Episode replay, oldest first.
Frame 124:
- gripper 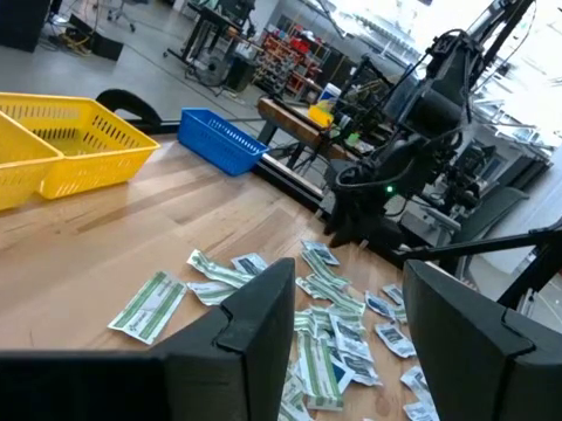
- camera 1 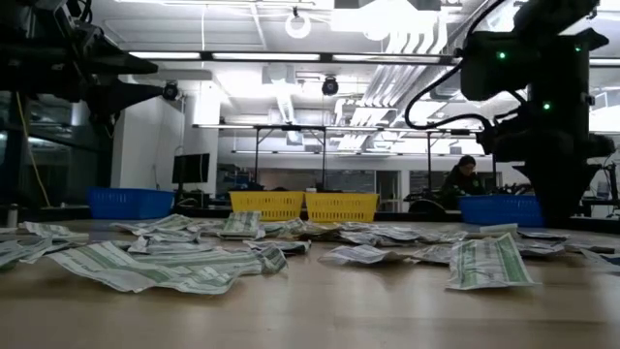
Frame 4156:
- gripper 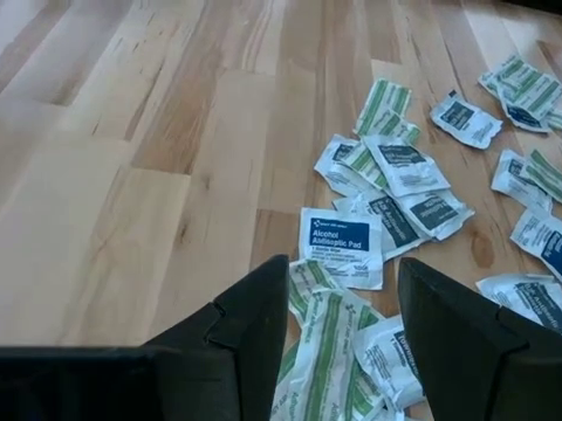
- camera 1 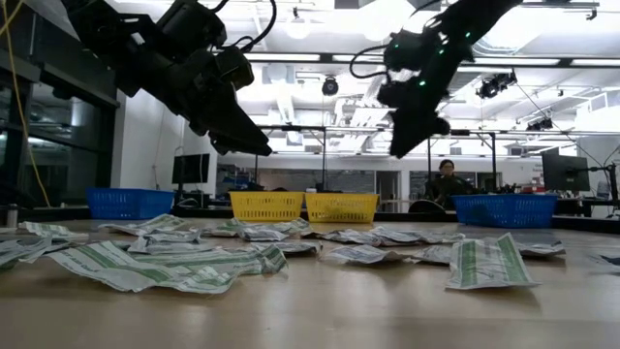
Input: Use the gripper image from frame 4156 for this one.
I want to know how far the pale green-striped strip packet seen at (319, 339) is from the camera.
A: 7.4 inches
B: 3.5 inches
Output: A
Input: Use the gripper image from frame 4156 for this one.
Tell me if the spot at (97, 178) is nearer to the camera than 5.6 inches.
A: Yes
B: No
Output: B
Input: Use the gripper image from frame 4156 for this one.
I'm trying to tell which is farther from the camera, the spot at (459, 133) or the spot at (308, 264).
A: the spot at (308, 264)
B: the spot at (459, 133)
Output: B
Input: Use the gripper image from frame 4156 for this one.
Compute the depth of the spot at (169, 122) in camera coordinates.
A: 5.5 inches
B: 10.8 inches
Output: B
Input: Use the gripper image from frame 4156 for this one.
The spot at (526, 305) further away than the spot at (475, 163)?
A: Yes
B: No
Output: B
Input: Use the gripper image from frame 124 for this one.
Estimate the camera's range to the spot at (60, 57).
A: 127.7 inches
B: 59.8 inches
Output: A
